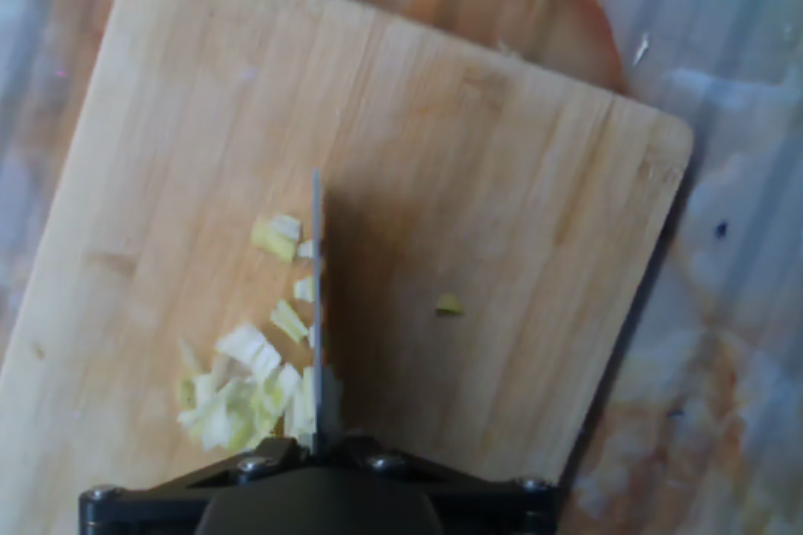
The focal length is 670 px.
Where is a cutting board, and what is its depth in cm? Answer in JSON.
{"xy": [503, 171], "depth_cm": 27.2}
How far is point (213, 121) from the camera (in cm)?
26.6
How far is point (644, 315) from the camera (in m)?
0.298
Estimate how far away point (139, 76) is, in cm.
26.3
